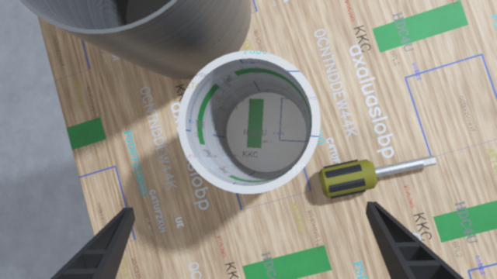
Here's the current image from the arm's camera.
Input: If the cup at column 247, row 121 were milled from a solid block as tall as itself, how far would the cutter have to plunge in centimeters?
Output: 11 cm
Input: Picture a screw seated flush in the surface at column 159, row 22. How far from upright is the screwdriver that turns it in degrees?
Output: 90 degrees
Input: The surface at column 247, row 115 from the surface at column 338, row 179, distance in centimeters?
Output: 9 cm
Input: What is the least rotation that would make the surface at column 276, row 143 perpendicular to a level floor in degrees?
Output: 90 degrees
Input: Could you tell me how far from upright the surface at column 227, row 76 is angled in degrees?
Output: 1 degree
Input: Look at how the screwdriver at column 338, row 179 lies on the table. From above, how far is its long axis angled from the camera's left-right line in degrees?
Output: 13 degrees
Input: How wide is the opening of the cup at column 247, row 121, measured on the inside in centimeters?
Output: 7 cm
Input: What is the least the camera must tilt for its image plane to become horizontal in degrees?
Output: 8 degrees
